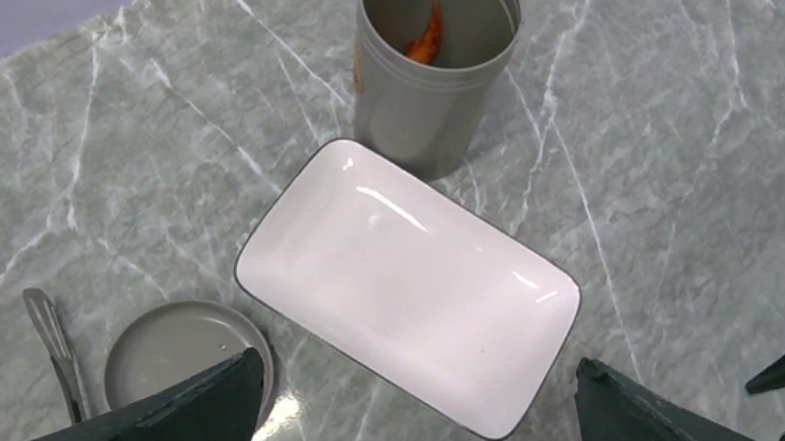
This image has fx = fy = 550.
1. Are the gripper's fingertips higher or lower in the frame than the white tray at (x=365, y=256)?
The gripper's fingertips are lower in the frame.
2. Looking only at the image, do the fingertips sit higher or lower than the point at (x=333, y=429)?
In the image, the fingertips appear higher than the point at (x=333, y=429).
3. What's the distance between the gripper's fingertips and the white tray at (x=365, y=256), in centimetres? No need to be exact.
About 31 cm straight-line.
